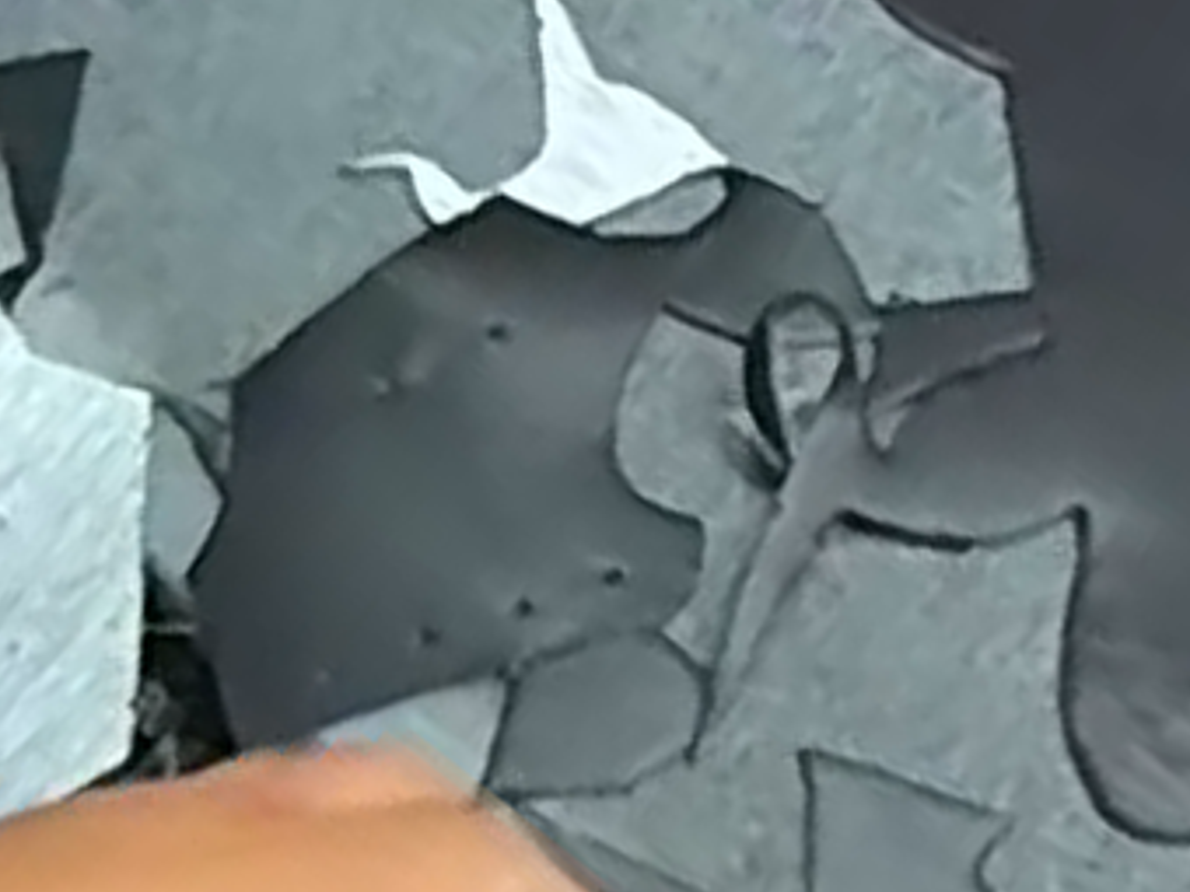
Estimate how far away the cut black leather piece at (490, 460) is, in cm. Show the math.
Edges: (202, 546), (867, 332)
Real size ≈ 14.9 cm
Size in the image = √((867 - 202)² + (546 - 332)²) = 699 px
Focal length ≈ 2440 px
Distance from the camera = focal length · real size / size in the image = 2440 · 14.9 / 699 = 52.0 cm
